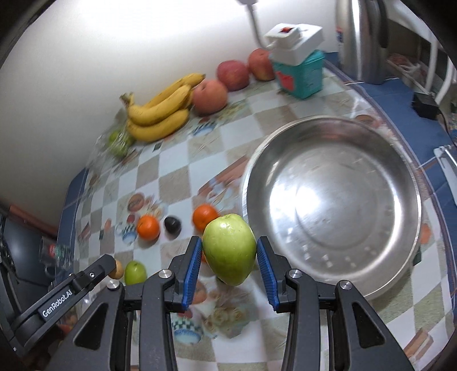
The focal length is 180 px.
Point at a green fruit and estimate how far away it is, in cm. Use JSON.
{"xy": [229, 240], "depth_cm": 10.7}
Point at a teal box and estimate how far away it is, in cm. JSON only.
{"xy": [302, 80], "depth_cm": 22.5}
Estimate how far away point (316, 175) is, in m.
0.205
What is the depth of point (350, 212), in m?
0.171
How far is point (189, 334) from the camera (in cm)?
17.6
